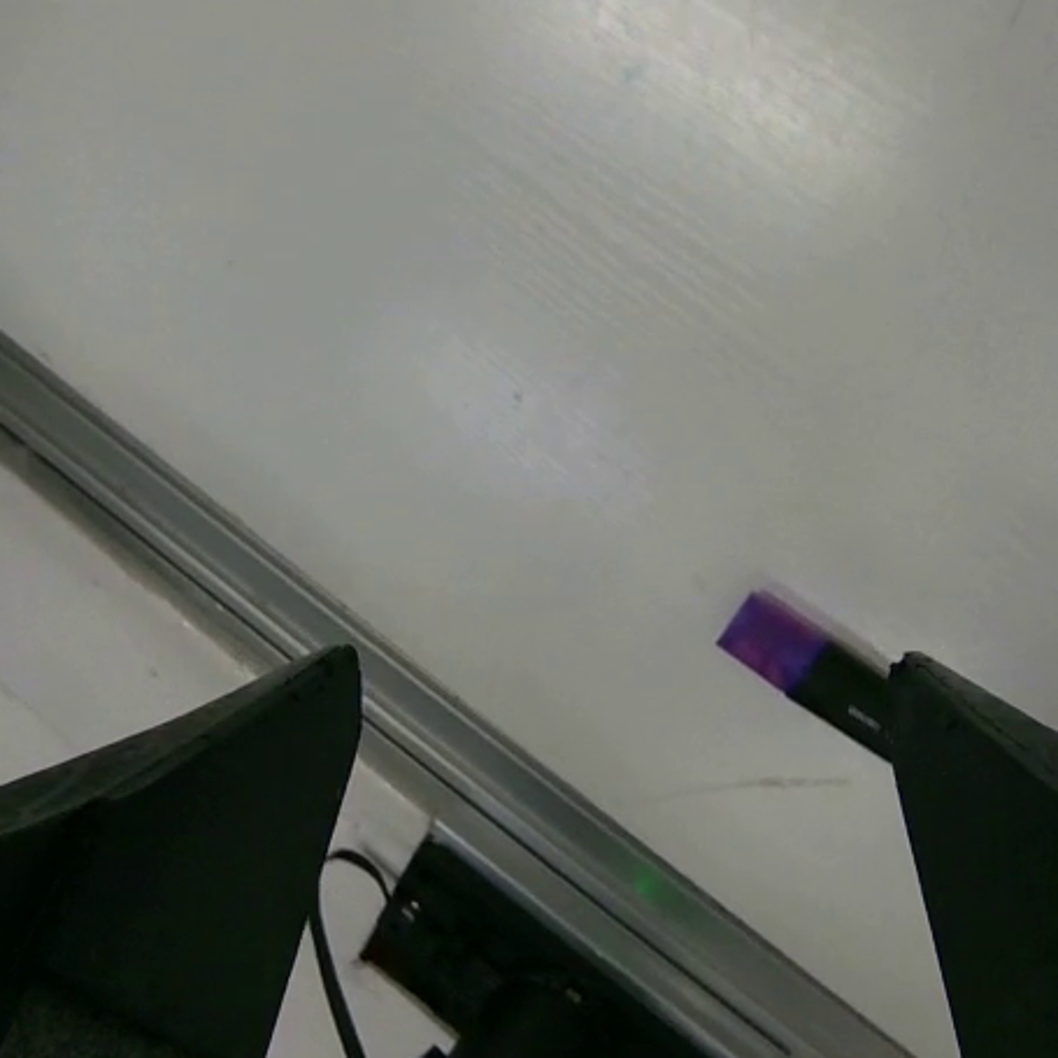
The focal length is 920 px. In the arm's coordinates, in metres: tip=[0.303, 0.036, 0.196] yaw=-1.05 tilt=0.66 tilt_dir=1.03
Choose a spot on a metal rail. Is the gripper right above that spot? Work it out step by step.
Metal rail: pixel (554, 849)
Going straight down, the gripper lands at: (834, 457)
Gap right in the picture: about -0.119 m
Gap up in the picture: about -0.193 m
Picture right, in the arm's axes = (cos(yaw), sin(yaw)) = (cos(-1.05), sin(-1.05)) = (0.498, -0.867)
Picture up, in the arm's axes = (-sin(yaw), cos(yaw)) = (0.867, 0.498)
Move = gap right * picture right + gap up * picture up = -0.119 * (0.498, -0.867) + (-0.193) * (0.867, 0.498) = (-0.227, 0.007) m
Target = tip + move = (0.303, 0.036) + (-0.227, 0.007) = (0.076, 0.043) m
Distance to move = sqrt((-0.227)^2 + 0.007^2) = 0.227 m
Lined up (within 0.02 m)? 0.227 >= 0.02, so no
